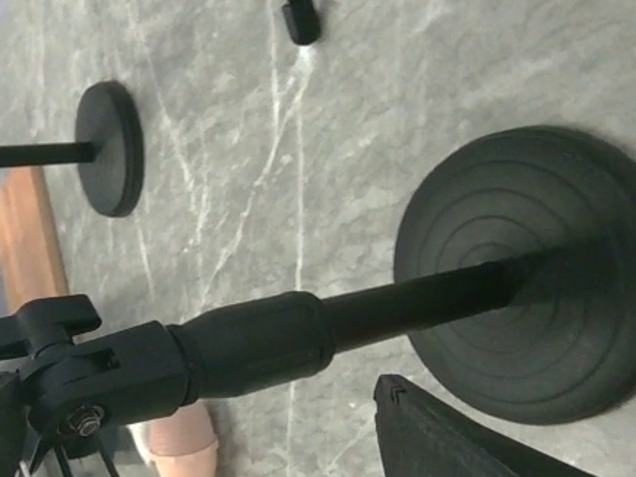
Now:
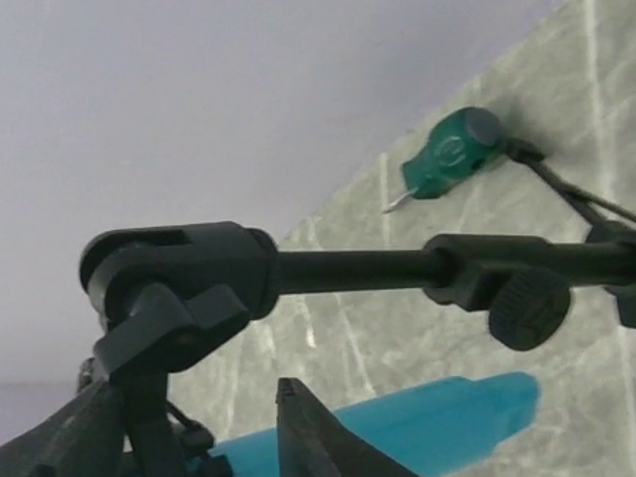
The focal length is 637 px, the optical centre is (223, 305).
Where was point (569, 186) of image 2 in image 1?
out of view
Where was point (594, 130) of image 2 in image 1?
out of view
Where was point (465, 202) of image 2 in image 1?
out of view
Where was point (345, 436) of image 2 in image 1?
on the gripper
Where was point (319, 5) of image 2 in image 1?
out of view
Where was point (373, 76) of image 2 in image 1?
out of view
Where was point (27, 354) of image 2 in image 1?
out of view
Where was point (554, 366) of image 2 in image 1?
out of view
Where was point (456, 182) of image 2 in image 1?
out of view
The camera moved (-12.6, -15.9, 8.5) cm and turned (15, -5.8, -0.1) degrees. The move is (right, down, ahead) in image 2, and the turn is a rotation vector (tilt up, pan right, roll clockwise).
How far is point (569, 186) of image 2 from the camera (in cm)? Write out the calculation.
Match in image 1: out of view, so can't triangulate
Depth by eye: about 30.2 cm
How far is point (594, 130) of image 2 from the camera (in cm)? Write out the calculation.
Match in image 1: out of view, so can't triangulate
Depth by eye: about 29.1 cm
